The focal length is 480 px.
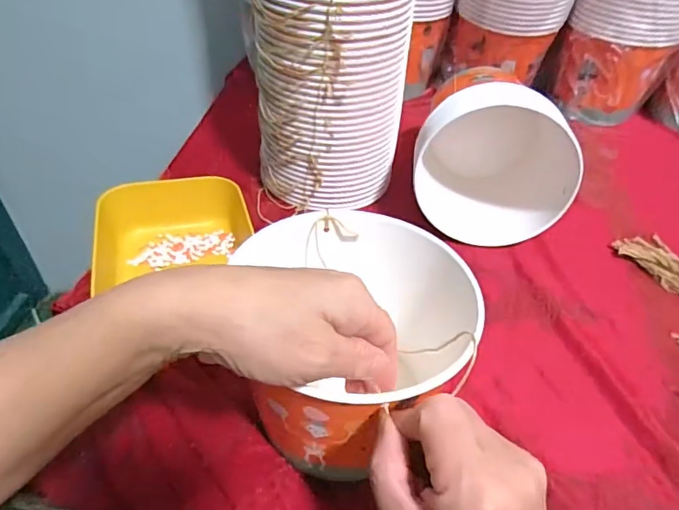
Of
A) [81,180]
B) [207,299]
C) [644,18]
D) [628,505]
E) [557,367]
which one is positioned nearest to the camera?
[207,299]

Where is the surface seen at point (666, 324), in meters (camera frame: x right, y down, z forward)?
(0.328, 0.070, 0.484)

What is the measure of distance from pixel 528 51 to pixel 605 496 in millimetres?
633

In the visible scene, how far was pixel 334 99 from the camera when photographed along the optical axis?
0.483 metres

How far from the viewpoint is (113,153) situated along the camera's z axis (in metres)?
0.967

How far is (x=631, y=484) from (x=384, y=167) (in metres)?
0.404

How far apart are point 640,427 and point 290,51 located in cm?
45.5

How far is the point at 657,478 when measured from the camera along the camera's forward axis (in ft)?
1.215

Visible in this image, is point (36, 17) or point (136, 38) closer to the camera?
point (36, 17)

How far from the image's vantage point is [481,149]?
0.614 metres

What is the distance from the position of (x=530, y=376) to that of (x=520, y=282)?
0.388ft

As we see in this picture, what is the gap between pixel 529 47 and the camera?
739 millimetres

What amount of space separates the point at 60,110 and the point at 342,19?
0.697 meters

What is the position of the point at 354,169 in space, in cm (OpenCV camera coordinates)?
(1.7, -10.0, 56.0)

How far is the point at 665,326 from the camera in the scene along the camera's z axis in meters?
0.481

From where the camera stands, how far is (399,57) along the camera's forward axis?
52.2 centimetres

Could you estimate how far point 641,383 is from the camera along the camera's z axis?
1.422 ft

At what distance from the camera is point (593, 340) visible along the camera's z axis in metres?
0.461

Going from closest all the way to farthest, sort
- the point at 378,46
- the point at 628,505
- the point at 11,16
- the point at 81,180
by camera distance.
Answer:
the point at 628,505 < the point at 378,46 < the point at 11,16 < the point at 81,180

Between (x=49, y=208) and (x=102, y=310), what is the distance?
827 mm

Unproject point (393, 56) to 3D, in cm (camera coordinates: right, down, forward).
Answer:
(5.8, -21.0, 51.1)

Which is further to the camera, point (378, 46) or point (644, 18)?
point (644, 18)

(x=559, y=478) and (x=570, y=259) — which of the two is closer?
(x=559, y=478)
